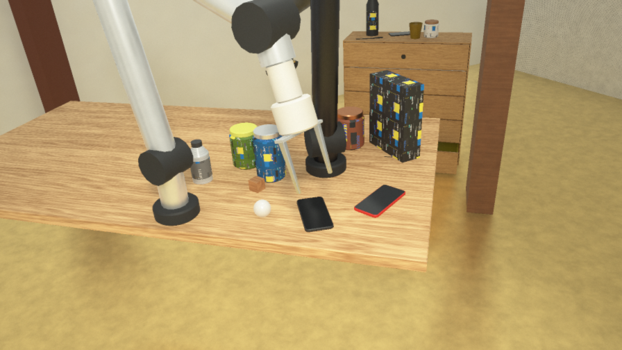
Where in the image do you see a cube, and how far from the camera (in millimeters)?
[257,184], 1266 millimeters

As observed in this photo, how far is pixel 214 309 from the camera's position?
2034mm

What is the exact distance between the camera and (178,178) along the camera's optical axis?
3.729ft

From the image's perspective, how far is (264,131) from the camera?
1.276 m

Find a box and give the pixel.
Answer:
(396, 114)

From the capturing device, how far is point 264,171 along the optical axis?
1.306m

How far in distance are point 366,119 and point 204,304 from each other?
3.491 feet

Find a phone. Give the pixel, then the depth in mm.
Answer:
(314, 214), 1158 mm

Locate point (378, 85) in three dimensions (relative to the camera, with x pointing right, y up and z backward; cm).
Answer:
(19.7, 26.2, -139.5)

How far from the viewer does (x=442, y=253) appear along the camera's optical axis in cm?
228.9

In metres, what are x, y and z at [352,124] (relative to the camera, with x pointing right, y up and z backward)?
(0.126, 0.151, -1.437)

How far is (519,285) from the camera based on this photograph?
2.065 m

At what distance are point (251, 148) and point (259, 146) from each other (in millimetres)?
103

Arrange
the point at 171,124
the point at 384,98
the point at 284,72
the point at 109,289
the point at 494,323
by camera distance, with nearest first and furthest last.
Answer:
the point at 284,72 < the point at 384,98 < the point at 171,124 < the point at 494,323 < the point at 109,289

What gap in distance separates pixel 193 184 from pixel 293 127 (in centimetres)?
57.4

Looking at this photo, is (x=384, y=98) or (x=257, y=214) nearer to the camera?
(x=257, y=214)

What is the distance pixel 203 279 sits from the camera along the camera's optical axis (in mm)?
2210

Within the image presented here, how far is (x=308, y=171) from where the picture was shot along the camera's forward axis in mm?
1352

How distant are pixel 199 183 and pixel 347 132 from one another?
462mm

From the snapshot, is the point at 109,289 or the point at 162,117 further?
the point at 109,289
